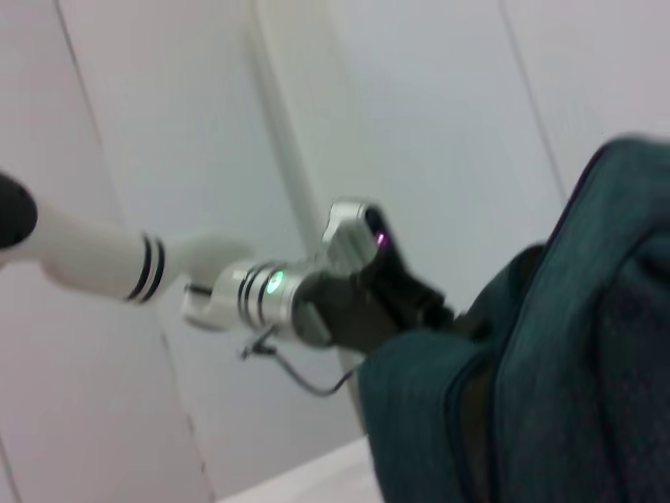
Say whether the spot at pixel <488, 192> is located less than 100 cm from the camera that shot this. yes
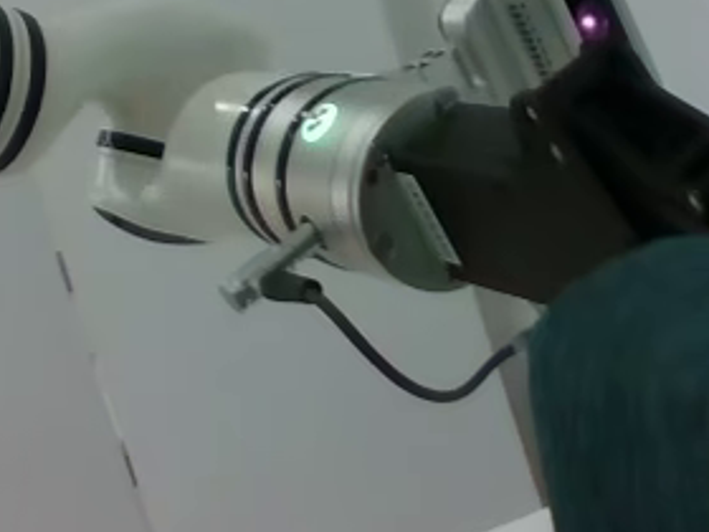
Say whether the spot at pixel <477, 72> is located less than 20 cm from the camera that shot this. no
